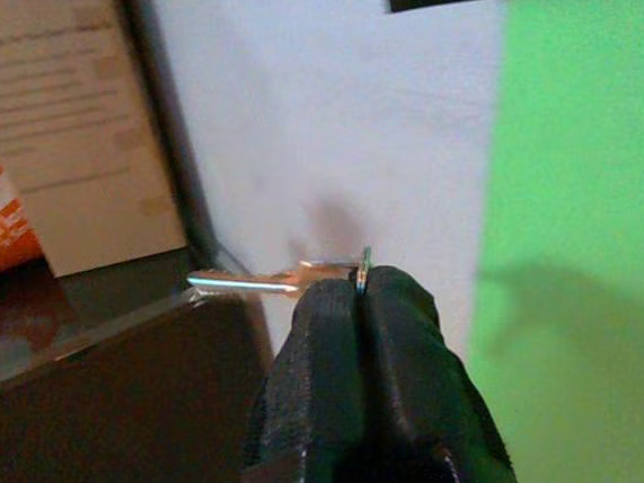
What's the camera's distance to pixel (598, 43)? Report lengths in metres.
Maybe 0.126 metres.
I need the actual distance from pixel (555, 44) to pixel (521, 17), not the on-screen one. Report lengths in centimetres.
I get 1.5 centimetres.
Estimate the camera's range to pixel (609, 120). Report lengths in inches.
I'd say 5.1 inches.
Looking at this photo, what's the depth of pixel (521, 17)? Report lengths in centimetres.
It's 14.3 centimetres away.
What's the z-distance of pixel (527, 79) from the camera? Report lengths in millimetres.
Pixel (527, 79) sits about 149 millimetres away.
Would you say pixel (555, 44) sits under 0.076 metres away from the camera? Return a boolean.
False
